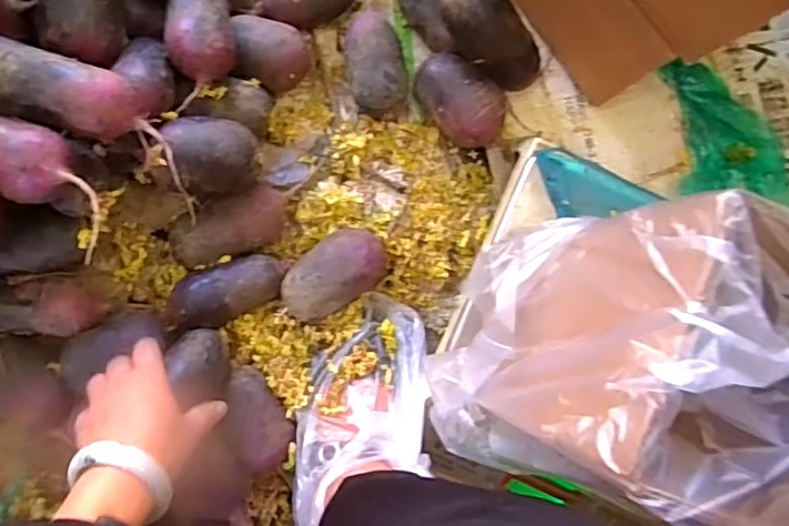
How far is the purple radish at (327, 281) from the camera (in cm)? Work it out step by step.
Endpoints: (283, 306), (382, 243)
True size: about 11.2 cm
Size in pixels = sqrt((382 - 283)^2 + (306 - 243)^2) = 117 px
Focal length: about 630 px
Distance from the camera = focal length * true size / size in pixels = 630 * 11.2 / 117 = 60.3 cm
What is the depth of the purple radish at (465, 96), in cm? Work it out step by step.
Endpoints: (417, 70), (501, 135)
True size: about 10.6 cm
Size in pixels = sqrt((501 - 417)^2 + (135 - 70)^2) = 106 px
Distance from the camera = focal length * true size / size in pixels = 630 * 10.6 / 106 = 63.0 cm
